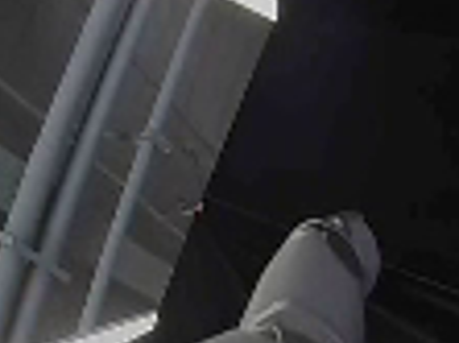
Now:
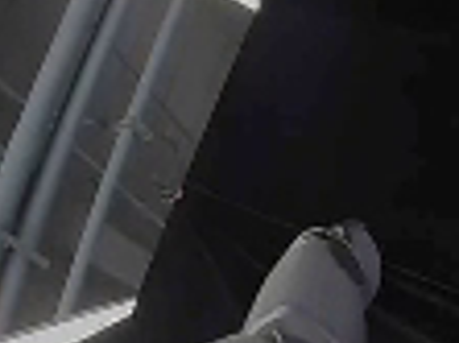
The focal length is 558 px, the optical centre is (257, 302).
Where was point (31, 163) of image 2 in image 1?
[51, 178]
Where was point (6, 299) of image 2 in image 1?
[27, 314]
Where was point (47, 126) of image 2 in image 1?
[67, 140]
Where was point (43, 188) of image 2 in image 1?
[64, 202]
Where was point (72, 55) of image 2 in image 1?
[91, 70]
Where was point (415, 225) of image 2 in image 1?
[438, 234]
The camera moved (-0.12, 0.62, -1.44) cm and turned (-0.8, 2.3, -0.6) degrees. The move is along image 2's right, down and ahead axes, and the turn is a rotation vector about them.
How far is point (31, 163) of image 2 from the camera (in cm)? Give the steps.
Match in image 1: (51, 178)
Lens distortion: too large to triangulate
Estimated depth ≈ 221.2 cm
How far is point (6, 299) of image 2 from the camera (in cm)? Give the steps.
Match in image 1: (27, 314)
Lens distortion: too large to triangulate
Estimated depth ≈ 224.6 cm
